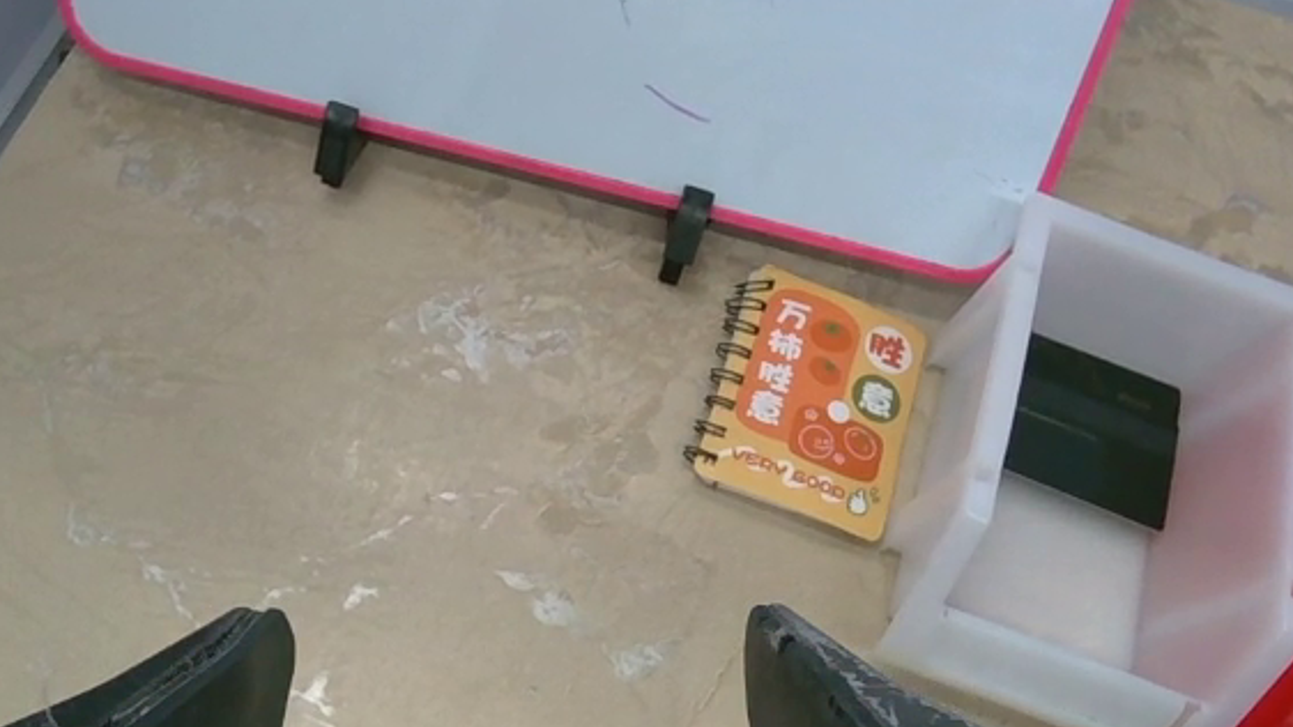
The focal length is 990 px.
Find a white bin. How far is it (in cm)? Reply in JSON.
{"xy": [1114, 626], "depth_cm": 39.3}
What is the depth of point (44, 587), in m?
0.36
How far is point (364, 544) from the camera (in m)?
0.38
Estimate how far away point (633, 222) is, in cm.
44.3
